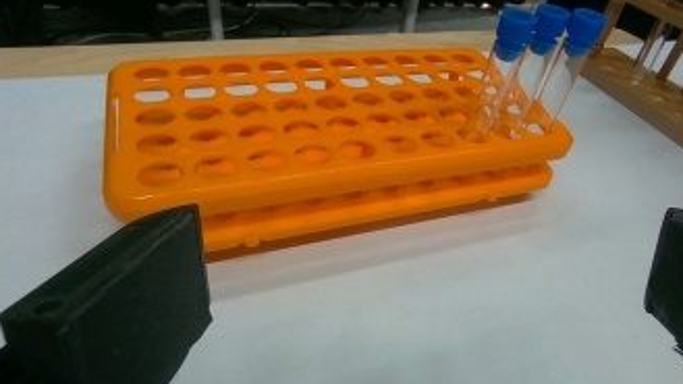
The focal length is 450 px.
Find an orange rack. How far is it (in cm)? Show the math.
Pixel: (308, 144)
Edges: (105, 158), (572, 139)
Span in the image = √((572 - 105)² + (158 - 139)²) = 467 px
Physical span ≈ 24.2 cm
Distance from the camera = focal length · physical span / span in the image = 450 · 24.2 / 467 = 23.3 cm
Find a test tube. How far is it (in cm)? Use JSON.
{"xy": [586, 23], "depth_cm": 21.4}
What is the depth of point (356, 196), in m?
0.233
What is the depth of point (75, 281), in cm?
6.1
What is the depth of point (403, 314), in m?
0.214
